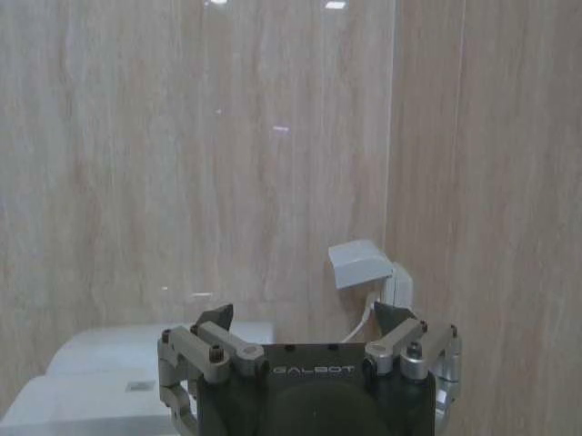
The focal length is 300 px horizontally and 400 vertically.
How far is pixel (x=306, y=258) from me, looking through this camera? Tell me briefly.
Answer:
Depth: 71.1 cm.
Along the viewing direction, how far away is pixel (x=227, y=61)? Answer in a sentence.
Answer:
The depth is 64.5 cm.
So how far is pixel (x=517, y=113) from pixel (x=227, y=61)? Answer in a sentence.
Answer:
It comes to 53.1 cm.
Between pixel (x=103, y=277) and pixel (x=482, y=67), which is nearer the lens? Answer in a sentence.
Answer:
It looks like pixel (x=482, y=67) is nearer.
